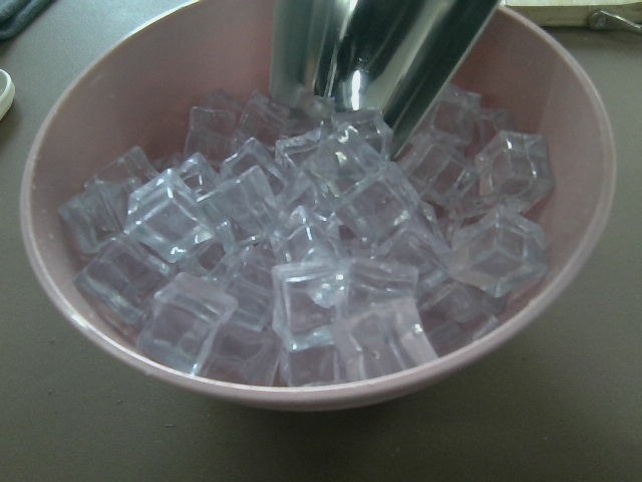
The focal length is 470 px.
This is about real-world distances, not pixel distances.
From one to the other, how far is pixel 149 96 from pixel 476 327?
17.3cm

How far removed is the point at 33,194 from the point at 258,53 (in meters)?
0.13

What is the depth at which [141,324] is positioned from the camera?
15.6 cm

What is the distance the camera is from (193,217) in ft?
0.50

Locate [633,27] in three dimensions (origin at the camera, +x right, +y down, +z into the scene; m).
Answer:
(0.217, -0.150, 0.322)

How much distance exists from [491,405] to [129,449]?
0.511 feet

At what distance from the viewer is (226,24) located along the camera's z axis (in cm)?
22.8

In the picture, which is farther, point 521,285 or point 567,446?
point 567,446

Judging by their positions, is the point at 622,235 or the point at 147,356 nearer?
the point at 147,356

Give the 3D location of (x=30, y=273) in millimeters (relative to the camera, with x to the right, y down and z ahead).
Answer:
(-160, 16, 256)

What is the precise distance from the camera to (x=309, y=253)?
149 mm

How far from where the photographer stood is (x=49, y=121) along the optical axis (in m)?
0.17

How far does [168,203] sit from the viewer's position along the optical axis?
0.16 m

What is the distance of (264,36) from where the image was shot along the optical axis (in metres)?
0.24

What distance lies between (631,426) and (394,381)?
0.14 meters

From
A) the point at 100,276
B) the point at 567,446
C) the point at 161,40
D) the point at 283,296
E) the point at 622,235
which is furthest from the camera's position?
the point at 622,235

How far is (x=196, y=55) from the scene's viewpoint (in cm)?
22.6

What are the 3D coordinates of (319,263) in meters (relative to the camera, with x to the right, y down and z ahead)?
(-0.001, 0.006, 0.144)

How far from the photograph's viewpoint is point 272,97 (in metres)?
0.23

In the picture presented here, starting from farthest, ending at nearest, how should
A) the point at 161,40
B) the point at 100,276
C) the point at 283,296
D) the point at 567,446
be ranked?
the point at 161,40, the point at 567,446, the point at 100,276, the point at 283,296

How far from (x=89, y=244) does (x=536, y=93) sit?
0.19 m

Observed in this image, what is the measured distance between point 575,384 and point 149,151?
217 mm

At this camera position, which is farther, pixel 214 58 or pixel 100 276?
pixel 214 58
